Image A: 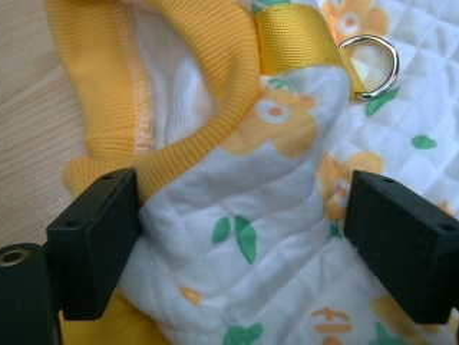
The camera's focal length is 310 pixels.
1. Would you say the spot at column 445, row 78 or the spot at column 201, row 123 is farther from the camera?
the spot at column 445, row 78
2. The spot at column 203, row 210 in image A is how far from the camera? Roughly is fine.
3 inches
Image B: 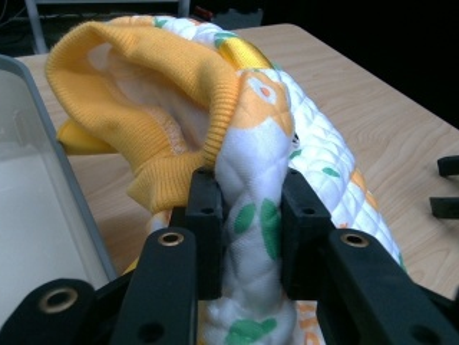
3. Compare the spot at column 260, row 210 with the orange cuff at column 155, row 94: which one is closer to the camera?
the spot at column 260, row 210
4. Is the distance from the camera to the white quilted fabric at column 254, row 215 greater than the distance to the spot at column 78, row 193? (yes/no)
no
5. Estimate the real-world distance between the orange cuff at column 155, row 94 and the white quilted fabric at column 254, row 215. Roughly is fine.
3 inches
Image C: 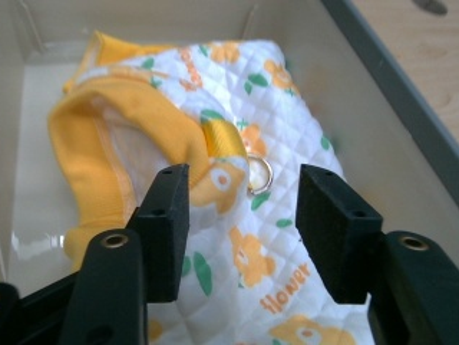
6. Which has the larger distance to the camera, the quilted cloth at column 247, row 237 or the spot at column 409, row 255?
the quilted cloth at column 247, row 237
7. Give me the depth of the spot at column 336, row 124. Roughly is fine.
7 inches
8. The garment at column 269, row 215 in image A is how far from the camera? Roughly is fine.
4 inches
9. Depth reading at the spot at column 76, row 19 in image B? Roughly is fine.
69 inches
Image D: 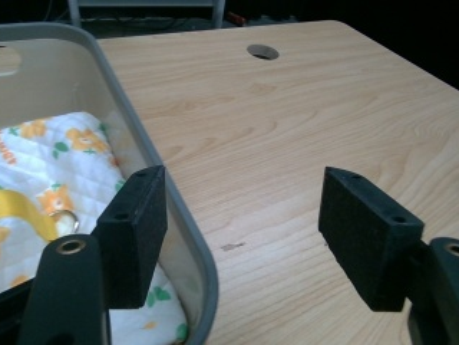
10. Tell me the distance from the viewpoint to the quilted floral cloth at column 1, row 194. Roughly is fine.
6 inches
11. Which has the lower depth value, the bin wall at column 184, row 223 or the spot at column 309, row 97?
the bin wall at column 184, row 223
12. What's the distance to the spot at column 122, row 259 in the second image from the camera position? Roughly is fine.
9 inches
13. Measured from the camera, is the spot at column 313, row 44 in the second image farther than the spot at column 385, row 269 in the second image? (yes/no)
yes
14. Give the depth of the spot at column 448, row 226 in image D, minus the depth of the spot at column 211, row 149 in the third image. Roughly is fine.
6 inches
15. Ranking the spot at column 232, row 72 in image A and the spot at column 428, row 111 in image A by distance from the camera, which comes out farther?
the spot at column 428, row 111 in image A
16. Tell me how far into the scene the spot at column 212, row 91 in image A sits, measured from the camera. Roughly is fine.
4 inches
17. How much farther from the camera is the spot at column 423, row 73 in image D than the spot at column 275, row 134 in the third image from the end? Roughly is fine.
17 inches
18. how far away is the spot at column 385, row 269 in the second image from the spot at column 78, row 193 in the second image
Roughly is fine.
6 inches
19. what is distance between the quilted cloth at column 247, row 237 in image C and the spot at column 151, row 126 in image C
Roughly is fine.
3 inches
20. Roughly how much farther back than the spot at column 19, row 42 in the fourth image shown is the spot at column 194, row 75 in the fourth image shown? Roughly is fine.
6 inches
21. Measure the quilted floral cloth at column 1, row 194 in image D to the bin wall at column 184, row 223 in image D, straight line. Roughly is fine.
4 inches
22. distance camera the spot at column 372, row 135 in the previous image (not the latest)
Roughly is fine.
6 inches
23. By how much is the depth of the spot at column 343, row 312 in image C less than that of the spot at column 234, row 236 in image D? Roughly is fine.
4 inches
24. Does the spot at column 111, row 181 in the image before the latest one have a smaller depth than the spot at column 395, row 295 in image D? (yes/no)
no
